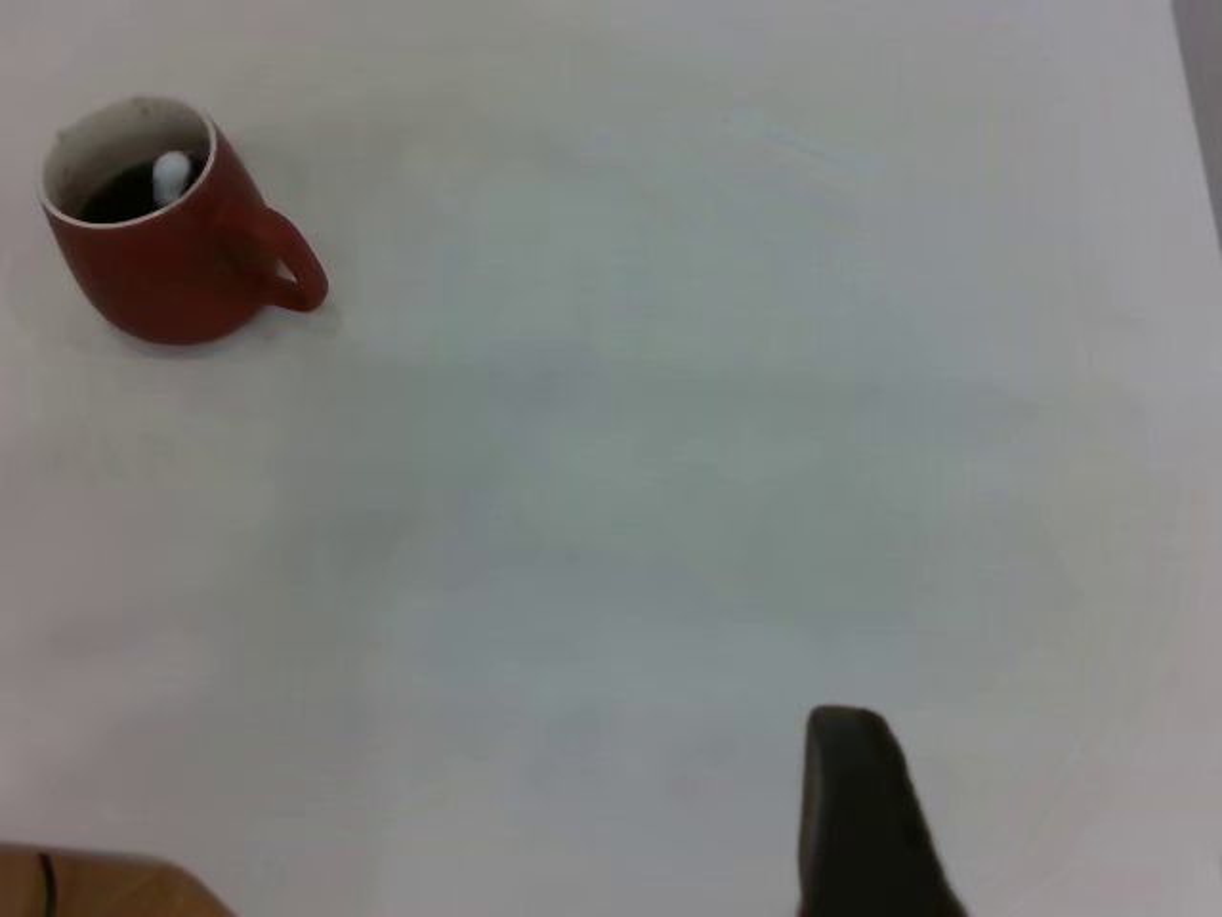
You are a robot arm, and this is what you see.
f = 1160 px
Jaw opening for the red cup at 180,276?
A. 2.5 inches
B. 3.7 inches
B.
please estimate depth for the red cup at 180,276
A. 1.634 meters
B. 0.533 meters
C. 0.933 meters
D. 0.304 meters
B.
